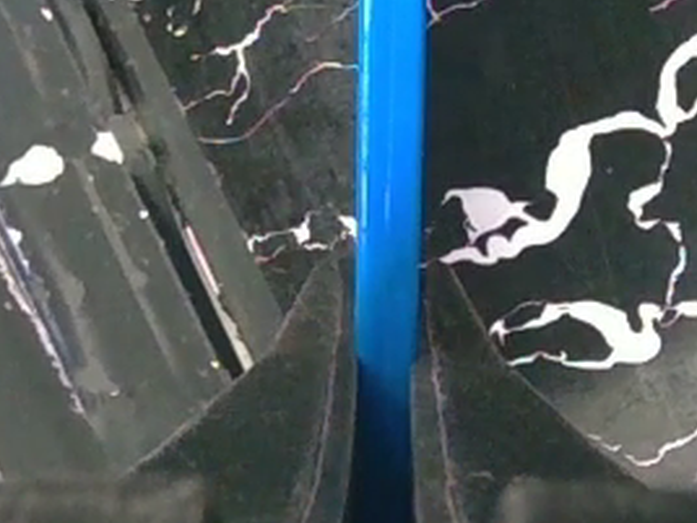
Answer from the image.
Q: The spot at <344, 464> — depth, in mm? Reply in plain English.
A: In camera coordinates, the spot at <344, 464> has a depth of 86 mm.
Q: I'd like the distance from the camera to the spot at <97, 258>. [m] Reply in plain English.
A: The spot at <97, 258> is at a depth of 0.386 m.
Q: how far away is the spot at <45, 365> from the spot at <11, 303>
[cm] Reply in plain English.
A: Measured point to point, the spot at <11, 303> and the spot at <45, 365> are 2.5 cm apart.
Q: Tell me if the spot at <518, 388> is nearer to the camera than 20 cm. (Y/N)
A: Y.
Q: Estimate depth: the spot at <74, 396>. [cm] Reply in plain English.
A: The distance between the lens and the spot at <74, 396> is 40.9 cm.
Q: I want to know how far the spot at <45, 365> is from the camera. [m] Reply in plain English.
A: The camera is separated from the spot at <45, 365> by 0.410 m.
